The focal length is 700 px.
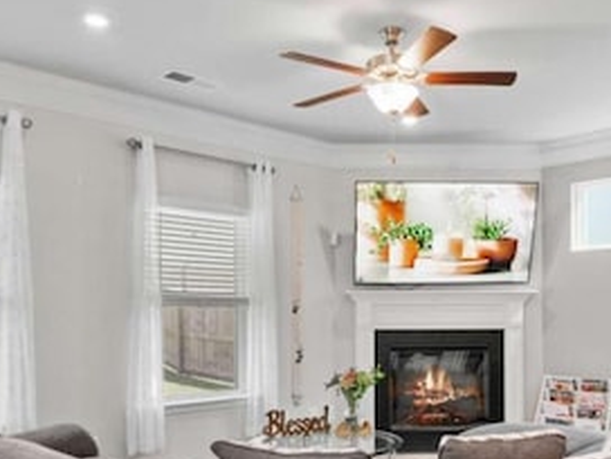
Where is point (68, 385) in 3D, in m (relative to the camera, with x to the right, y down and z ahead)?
(-1.53, 1.03, 4.67)

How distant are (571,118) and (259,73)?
8.11 feet

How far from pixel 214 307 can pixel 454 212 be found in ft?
7.09

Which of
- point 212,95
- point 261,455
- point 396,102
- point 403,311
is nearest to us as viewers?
point 261,455

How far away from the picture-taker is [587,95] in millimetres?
4833

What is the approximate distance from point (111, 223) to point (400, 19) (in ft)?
8.06

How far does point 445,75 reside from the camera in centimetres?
350

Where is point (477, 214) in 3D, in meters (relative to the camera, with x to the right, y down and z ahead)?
(1.48, -0.12, 5.93)

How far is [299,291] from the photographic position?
595cm

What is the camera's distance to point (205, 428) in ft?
17.7

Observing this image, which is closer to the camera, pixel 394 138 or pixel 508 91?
pixel 508 91

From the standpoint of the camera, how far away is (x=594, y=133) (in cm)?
576

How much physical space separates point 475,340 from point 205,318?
237cm

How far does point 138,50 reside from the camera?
14.1ft

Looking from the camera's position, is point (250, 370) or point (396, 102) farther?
point (250, 370)

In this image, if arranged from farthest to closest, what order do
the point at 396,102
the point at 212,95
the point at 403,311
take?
the point at 403,311
the point at 212,95
the point at 396,102

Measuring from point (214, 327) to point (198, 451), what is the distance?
3.14 feet

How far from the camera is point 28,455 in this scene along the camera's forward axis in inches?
87.8

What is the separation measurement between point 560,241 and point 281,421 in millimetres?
3082

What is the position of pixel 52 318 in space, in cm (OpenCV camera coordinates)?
(-160, 59, 465)

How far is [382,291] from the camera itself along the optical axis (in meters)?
6.09

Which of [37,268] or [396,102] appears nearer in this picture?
[396,102]

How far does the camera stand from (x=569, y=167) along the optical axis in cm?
603
